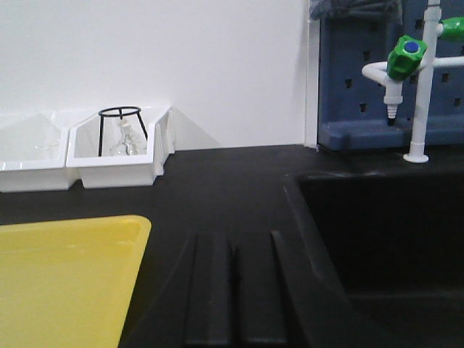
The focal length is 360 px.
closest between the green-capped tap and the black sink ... The green-capped tap.
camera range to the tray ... 0.411m.
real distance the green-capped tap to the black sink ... 0.345m.
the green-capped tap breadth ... 0.045m.
